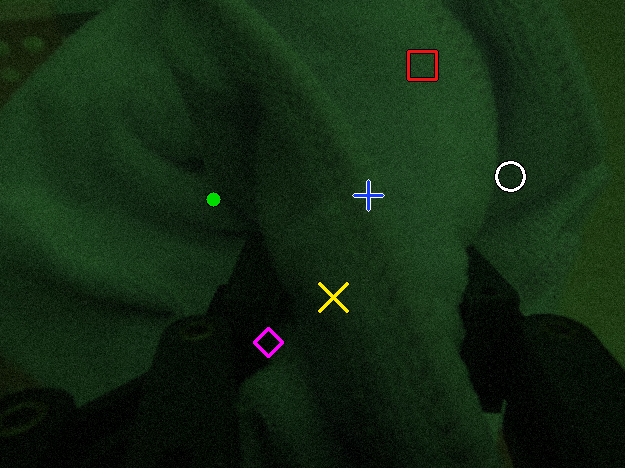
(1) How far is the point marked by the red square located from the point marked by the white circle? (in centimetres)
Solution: 3.2 centimetres
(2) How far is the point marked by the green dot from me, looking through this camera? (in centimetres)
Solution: 9.3 centimetres
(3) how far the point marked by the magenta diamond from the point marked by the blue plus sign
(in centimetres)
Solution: 3.2 centimetres
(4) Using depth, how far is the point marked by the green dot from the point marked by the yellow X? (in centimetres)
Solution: 4.0 centimetres
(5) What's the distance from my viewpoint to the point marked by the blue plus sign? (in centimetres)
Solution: 6.4 centimetres
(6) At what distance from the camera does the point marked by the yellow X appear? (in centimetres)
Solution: 6.6 centimetres
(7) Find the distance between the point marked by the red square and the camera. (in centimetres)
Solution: 7.3 centimetres
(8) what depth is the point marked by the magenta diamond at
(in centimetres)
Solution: 7.6 centimetres
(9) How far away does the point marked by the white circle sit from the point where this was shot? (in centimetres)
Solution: 8.8 centimetres
